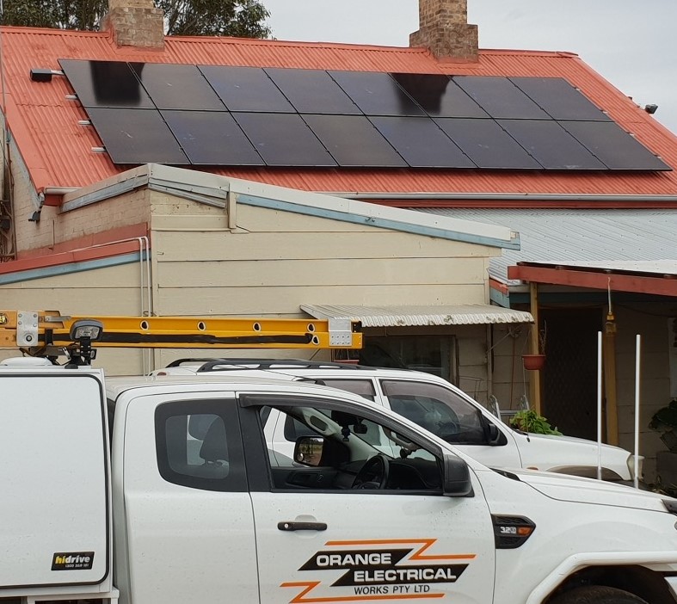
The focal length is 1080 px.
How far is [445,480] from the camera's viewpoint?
18.2 ft

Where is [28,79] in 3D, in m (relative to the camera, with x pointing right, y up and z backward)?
(-4.82, 3.46, -16.73)

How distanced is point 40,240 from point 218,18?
19.8 m

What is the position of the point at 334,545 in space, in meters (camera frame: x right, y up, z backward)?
(-0.02, -1.21, -5.36)

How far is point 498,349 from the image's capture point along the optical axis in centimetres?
1253

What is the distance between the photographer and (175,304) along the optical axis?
1119cm

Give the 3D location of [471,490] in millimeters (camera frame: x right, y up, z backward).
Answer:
(699, -990, -5637)

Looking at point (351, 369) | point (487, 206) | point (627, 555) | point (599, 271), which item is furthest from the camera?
point (487, 206)

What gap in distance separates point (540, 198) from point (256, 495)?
38.4 feet

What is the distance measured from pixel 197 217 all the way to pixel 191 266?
1.70ft

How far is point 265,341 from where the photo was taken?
691 cm

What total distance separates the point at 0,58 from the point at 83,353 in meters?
12.6

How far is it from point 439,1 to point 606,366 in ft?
30.5

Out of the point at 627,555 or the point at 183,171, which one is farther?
the point at 183,171

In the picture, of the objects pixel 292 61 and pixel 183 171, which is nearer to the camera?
pixel 183 171

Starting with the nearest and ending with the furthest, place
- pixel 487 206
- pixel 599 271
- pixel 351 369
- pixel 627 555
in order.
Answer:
pixel 627 555 → pixel 351 369 → pixel 599 271 → pixel 487 206

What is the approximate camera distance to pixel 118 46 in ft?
59.1

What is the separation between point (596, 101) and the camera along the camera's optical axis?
64.3 ft

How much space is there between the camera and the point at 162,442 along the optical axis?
528 centimetres

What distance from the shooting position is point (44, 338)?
6012mm

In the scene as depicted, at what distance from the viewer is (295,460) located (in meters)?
6.52

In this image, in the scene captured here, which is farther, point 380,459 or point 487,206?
point 487,206

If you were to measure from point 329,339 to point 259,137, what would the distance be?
28.8 feet
